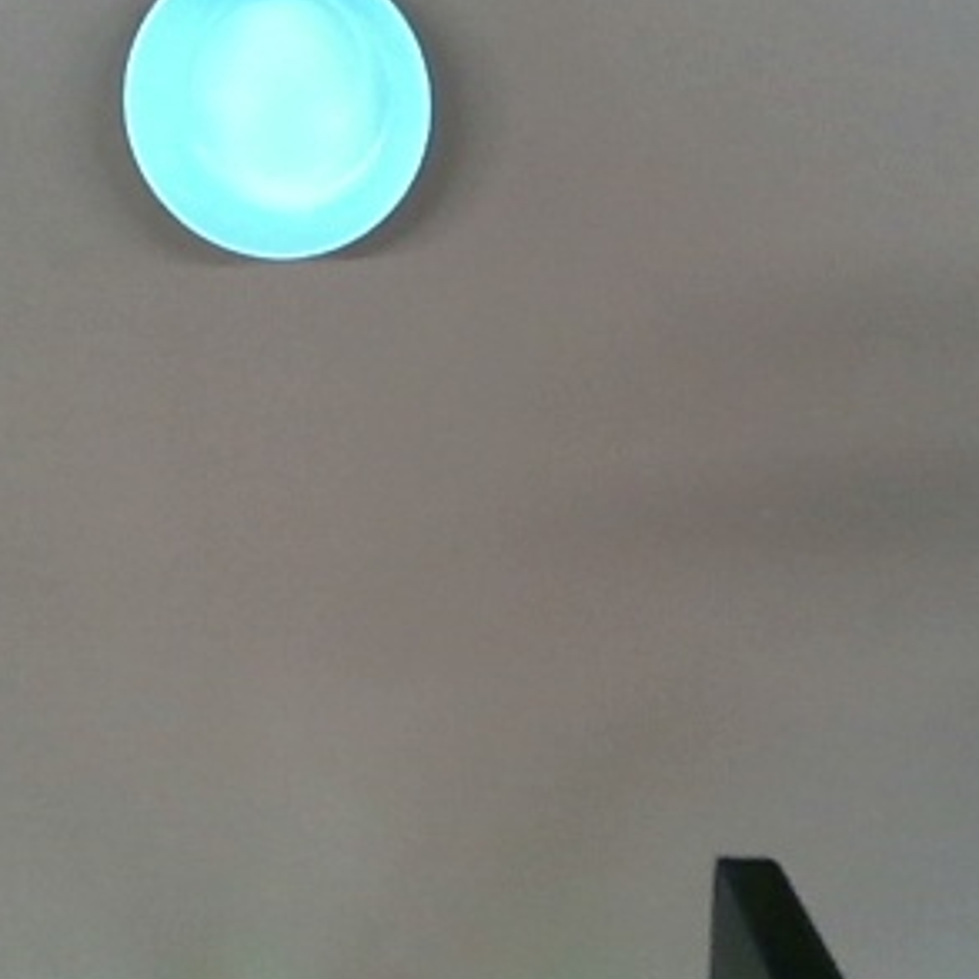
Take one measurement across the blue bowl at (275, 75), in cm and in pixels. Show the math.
Physical size ≈ 12.2 cm
Edges: (125, 103), (429, 103)
Size in the image = 429 − 125 = 304 px
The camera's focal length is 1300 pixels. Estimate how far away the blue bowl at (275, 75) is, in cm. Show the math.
Depth = focal length × physical size ÷ size in the image = 1300 × 12.2 ÷ 304 = 52.2 cm
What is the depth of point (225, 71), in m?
0.545
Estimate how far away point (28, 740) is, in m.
0.640
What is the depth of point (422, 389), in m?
0.592
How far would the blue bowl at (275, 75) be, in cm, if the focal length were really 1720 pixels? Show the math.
Depth = focal length × physical size ÷ size in the image = 1720 × 12.2 ÷ 304 = 69.0 cm
